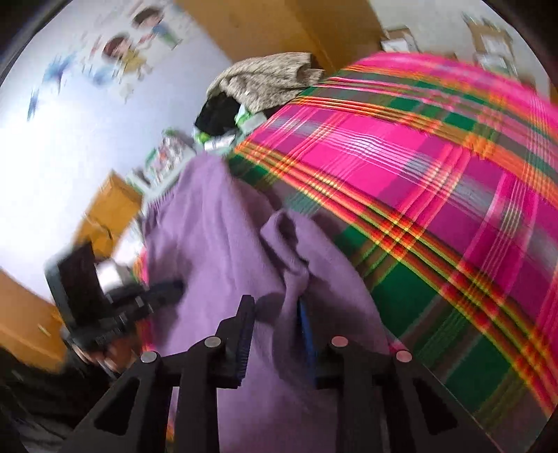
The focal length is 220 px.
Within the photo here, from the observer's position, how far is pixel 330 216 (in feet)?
0.541

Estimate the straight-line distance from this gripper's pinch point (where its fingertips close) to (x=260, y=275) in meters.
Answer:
0.022

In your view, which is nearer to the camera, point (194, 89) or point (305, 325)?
point (305, 325)

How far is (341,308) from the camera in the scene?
119 millimetres

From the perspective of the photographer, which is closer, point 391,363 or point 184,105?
point 391,363

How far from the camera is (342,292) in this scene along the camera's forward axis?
123mm

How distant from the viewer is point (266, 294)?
0.135m

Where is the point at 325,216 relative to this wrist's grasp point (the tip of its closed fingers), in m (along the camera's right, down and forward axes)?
(0.038, -0.059, 0.039)

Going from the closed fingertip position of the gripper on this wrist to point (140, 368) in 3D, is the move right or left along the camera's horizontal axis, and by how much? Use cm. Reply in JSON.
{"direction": "left", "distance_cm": 5.3}

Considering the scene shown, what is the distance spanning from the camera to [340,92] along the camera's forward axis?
0.256 m

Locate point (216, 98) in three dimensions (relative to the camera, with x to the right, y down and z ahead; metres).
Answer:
(-0.244, -0.594, 0.702)

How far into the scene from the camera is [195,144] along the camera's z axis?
0.993 m

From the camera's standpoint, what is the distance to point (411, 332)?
0.095 m

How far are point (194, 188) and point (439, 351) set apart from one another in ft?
0.958

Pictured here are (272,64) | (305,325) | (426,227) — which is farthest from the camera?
(272,64)

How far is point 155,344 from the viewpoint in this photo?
202 mm

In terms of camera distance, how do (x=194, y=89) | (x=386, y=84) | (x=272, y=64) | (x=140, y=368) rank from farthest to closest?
(x=194, y=89) > (x=272, y=64) > (x=386, y=84) > (x=140, y=368)

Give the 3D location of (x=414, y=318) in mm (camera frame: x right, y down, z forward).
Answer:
(79, 42, 98)

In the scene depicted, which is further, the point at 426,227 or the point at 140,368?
the point at 426,227

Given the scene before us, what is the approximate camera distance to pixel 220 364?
70 mm

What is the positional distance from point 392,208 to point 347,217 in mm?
35

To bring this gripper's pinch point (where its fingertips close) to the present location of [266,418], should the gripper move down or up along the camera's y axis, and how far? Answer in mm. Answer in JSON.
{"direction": "down", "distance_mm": 76}

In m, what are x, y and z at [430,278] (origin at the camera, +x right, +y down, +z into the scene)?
(0.092, 0.021, 0.102)

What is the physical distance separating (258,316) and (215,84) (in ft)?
3.182

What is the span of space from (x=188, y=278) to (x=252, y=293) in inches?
4.32

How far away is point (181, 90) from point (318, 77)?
988mm

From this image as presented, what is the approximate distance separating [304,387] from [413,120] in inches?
9.96
